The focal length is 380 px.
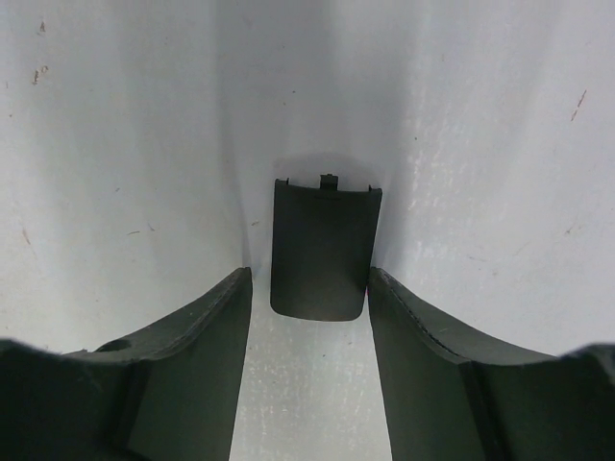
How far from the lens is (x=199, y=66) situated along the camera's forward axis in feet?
0.399

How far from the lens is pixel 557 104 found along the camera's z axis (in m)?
0.121

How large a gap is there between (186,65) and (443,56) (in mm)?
82

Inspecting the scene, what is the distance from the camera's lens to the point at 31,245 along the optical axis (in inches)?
6.01

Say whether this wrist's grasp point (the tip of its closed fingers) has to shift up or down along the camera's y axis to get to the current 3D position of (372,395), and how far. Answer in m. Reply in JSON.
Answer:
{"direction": "down", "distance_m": 0.062}

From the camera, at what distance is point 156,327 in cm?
8.9

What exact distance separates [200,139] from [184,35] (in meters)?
0.033

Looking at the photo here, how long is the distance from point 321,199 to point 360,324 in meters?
0.063

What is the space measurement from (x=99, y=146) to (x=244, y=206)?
56 mm

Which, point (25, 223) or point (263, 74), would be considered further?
point (25, 223)

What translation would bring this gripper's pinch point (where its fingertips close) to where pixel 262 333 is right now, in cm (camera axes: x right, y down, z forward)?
(-2.1, 2.8, 1.9)

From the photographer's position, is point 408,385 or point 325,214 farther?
point 325,214

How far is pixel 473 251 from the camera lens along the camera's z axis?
0.146m

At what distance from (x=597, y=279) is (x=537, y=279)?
0.023 metres

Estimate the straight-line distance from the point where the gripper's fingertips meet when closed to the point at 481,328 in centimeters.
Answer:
8.0

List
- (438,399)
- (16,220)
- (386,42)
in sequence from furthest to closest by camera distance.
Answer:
(16,220), (386,42), (438,399)

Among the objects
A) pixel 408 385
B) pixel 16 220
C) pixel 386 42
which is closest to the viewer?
pixel 408 385

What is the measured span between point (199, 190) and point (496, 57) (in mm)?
110

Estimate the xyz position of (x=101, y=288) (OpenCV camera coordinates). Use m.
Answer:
(-0.091, 0.024, 0.161)

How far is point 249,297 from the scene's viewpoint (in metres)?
0.143

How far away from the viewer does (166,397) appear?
0.212ft

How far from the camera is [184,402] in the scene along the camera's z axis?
0.239ft

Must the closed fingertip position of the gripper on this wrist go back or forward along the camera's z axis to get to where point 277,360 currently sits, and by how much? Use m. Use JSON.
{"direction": "forward", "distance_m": 0.025}

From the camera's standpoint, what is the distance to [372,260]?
5.89 inches

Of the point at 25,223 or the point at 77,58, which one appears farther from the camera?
the point at 25,223

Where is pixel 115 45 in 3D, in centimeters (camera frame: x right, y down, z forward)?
(-6.3, -6.0, 12.0)

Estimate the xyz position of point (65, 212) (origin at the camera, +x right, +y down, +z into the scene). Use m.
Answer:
(-0.096, -0.008, 0.146)
